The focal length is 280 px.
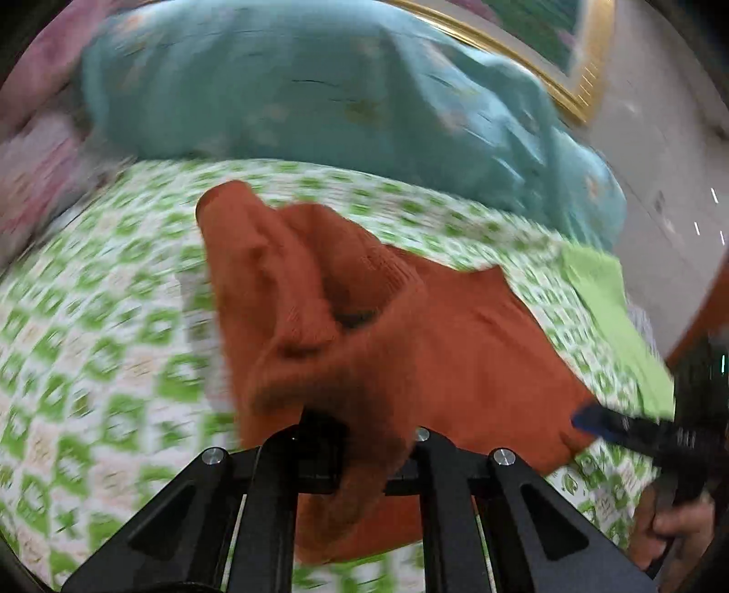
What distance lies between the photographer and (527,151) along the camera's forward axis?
16.60 inches

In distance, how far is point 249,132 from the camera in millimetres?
351

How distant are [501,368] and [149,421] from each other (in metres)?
0.311

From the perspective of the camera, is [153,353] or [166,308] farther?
[166,308]

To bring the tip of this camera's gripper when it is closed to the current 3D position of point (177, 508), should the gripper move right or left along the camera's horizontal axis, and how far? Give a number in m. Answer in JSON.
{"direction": "left", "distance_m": 0.046}

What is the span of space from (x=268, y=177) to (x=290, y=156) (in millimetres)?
60

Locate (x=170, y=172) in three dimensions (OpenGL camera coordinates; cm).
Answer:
(-29.2, 20.8, -32.9)

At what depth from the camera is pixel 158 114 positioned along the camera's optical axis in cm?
28.5

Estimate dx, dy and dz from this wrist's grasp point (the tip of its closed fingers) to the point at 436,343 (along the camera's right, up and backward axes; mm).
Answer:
(75, 0, -131)

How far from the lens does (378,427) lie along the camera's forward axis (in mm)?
76

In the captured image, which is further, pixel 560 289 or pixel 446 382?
pixel 560 289

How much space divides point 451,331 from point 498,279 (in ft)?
0.452

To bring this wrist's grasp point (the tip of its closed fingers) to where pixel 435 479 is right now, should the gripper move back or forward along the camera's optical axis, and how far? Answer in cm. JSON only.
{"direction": "back", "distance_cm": 7.0}

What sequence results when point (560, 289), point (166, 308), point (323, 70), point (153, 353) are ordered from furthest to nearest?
1. point (560, 289)
2. point (323, 70)
3. point (166, 308)
4. point (153, 353)

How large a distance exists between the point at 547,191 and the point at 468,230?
0.248m

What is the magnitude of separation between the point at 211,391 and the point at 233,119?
0.387 m

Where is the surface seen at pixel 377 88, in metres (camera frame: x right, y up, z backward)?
(0.028, 0.327, -0.329)

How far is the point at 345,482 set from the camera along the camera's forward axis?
0.074 m

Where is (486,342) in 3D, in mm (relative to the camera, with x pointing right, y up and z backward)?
(138, -38, -281)

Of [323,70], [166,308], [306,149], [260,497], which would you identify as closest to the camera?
[260,497]

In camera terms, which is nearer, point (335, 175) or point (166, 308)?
point (166, 308)

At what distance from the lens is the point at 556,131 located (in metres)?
0.410

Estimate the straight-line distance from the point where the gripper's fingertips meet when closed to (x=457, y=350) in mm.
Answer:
163

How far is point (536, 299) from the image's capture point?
15.91 inches

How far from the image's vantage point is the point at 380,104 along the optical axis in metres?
0.348

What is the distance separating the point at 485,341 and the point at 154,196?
467mm

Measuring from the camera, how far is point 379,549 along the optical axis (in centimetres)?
12.4
